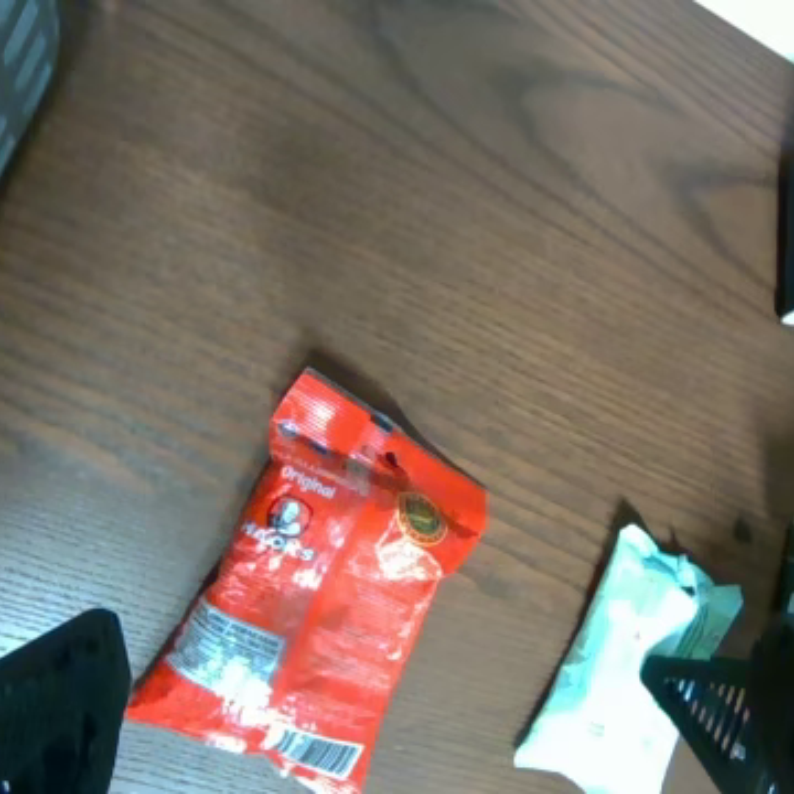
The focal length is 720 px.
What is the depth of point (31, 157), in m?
0.30
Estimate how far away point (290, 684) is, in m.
0.30
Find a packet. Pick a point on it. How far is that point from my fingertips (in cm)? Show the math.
Where the fingertips would meet: at (425, 652), depth ≈ 9.5 cm
Packet: at (274, 676), depth ≈ 29.7 cm
Ahead = object depth − fingertip depth = 29.7 − 9.5 = 20.2 cm
Right of the fingertips ≈ -6.5 cm
Down from the fingertips ≈ 8.2 cm
Distance = √(ahead² + right² + down²) = √(20.2² + (-6.5)² + 8.2²) = 22.7 cm
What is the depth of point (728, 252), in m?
0.41
